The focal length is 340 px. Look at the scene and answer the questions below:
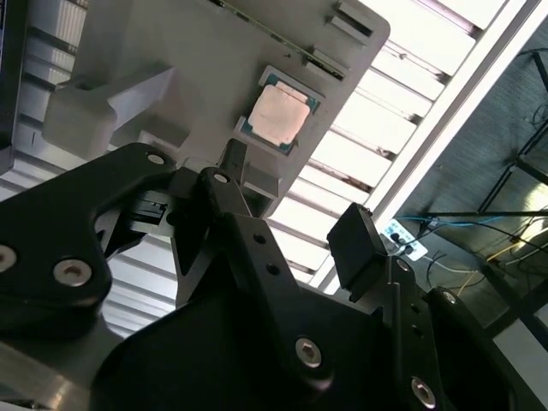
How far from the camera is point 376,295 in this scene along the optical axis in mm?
109

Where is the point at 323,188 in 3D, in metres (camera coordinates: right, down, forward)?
(0.051, -0.014, 0.345)

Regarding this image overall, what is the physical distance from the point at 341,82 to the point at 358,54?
0.034 meters

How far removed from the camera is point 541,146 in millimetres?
1145

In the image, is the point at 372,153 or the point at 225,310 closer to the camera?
the point at 225,310

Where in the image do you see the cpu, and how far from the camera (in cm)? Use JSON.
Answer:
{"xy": [279, 116], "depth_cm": 28.7}

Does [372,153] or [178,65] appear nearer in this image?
[178,65]

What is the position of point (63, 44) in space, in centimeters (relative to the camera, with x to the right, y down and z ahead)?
(-17.6, -13.3, 28.2)

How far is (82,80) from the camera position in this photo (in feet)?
0.945

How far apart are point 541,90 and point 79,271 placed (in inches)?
55.79

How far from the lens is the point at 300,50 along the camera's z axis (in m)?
0.267

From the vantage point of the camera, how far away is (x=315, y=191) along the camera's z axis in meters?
0.346

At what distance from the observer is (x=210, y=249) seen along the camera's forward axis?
99 mm

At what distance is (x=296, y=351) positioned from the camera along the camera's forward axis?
0.063 m

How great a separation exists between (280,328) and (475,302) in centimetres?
176.2

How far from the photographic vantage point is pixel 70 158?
331mm

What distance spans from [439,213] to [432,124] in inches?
41.95

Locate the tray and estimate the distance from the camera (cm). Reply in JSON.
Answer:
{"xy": [171, 44], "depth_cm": 27.5}

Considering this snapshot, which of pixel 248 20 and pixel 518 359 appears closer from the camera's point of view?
pixel 248 20
